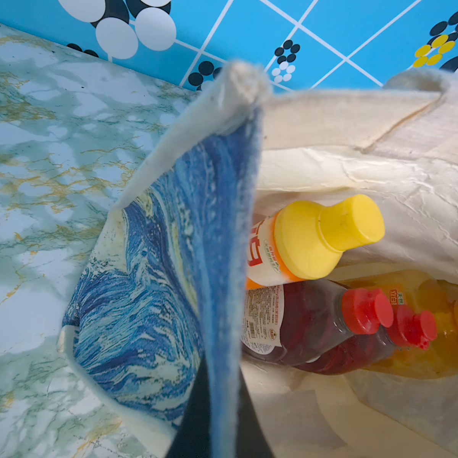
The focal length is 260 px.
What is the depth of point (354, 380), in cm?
33.1
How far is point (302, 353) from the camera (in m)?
0.233
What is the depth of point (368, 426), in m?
0.283
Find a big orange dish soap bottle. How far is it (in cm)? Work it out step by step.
Position in the image: (299, 241)
Endpoints: (307, 201), (319, 278)
Size in the image = √((319 − 307)² + (278 − 201)²) = 78 px
Actual size ≈ 5.2 cm
Depth = focal length × actual size ÷ size in the image = 260 × 5.2 ÷ 78 = 17.3 cm
